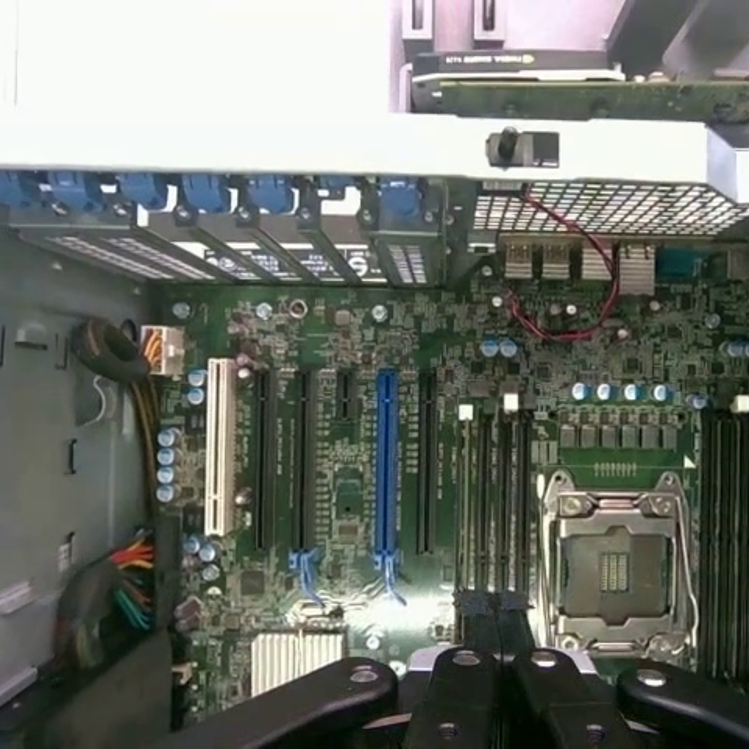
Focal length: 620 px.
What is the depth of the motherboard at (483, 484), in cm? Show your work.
Actual span: about 28.0 cm
Endpoints: (161, 503), (708, 472)
Span in pixels = sqrt((708 - 161)^2 + (503 - 472)^2) = 548 px
Depth = focal length * actual span / span in pixels = 620 * 28.0 / 548 = 31.7 cm
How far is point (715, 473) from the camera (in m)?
0.317
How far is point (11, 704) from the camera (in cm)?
21.1
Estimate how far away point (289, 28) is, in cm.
32.2
